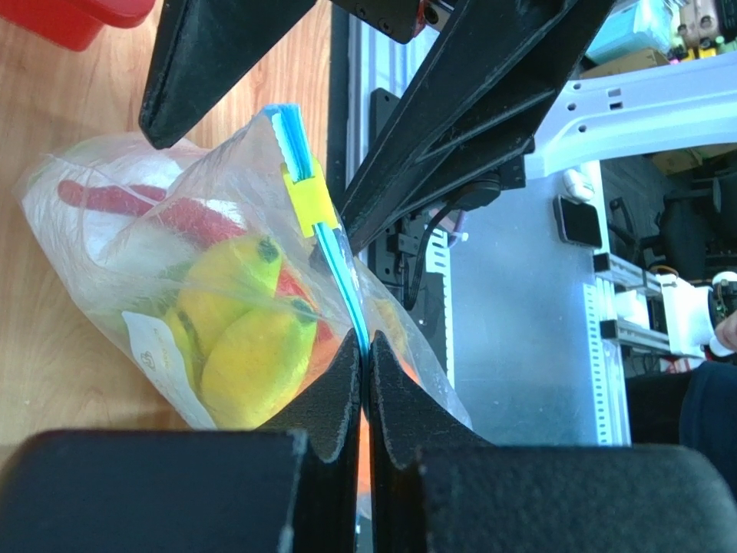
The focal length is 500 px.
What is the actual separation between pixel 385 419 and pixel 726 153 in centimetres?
475.2

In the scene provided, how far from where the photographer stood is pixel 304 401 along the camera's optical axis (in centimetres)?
9.5

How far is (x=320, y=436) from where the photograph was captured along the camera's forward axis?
0.077m

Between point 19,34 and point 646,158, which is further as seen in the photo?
point 646,158

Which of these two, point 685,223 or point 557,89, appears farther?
point 685,223

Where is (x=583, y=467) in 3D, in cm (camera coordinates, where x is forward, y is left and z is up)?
(3.3, -1.4, -1.3)

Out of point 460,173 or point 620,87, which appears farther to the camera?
point 620,87

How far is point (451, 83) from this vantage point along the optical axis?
0.109 m

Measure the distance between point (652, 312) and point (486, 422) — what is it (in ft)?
2.013

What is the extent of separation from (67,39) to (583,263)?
2.391 feet

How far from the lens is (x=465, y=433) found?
0.256 feet

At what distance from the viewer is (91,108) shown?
0.316m

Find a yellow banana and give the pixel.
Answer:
(228,273)

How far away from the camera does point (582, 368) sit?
728 millimetres

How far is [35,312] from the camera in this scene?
0.275 metres

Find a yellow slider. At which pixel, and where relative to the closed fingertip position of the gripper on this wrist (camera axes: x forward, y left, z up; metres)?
[307,198], offset (-0.041, 0.013, 0.037)

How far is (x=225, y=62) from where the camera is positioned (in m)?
0.149

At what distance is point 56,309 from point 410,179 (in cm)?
24.5

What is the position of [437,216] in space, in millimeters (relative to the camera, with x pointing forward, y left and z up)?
(486, -68, 59)
